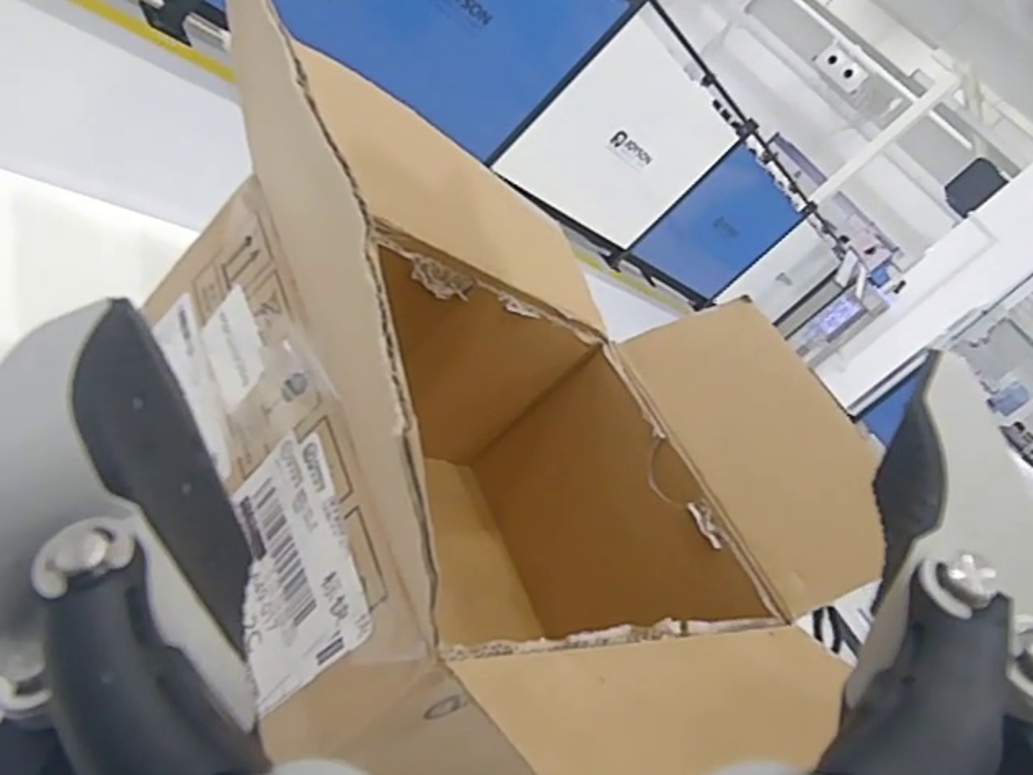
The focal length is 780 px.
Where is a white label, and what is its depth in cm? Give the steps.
Location: (304, 609)
Opposite edges: (267, 456), (317, 672)
Size in pixels = sqrt((317 - 267)^2 + (672 - 456)^2) = 222 px
Real size ≈ 7.7 cm
Depth = focal length * real size / size in pixels = 780 * 7.7 / 222 = 27.1 cm
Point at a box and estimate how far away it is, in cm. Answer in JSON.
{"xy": [537, 550], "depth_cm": 56.6}
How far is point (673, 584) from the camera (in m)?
0.495
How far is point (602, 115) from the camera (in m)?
3.535
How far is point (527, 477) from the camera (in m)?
0.587
